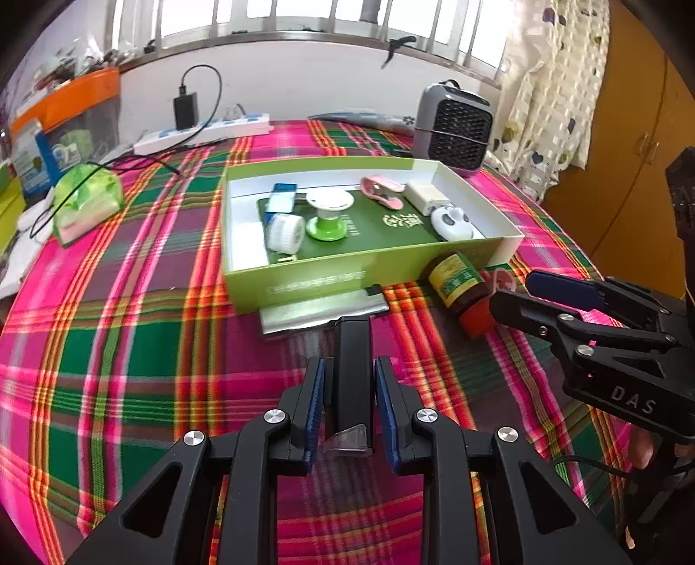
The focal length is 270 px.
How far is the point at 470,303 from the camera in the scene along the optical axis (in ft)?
0.494

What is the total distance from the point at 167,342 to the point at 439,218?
22.8 centimetres

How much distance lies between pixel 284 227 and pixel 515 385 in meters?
0.184

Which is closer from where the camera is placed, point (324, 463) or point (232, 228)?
point (324, 463)

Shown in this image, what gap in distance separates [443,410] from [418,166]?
26.0 centimetres

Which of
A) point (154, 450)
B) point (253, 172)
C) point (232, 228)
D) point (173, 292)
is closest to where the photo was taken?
point (154, 450)

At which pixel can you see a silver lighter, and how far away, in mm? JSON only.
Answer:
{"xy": [321, 311], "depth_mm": 151}

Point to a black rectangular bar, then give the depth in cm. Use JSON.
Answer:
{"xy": [353, 374], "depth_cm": 10.8}

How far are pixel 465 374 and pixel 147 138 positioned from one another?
56.8 cm

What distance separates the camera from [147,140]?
31.2 cm

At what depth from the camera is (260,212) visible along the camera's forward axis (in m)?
0.219

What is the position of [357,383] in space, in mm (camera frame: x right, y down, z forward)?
(4, 36, 105)

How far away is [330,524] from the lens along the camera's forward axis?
87mm

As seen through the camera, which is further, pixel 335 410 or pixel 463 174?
pixel 463 174

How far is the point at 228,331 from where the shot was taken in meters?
0.144

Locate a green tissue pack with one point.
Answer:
[86, 204]

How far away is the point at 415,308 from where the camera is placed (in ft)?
0.570

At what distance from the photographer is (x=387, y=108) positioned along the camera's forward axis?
0.588 metres

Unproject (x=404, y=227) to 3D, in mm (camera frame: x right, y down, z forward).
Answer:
(52, -61, 231)

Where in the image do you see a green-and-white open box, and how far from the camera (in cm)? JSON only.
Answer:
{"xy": [303, 277], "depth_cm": 14.5}

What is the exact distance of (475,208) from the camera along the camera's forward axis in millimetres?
248
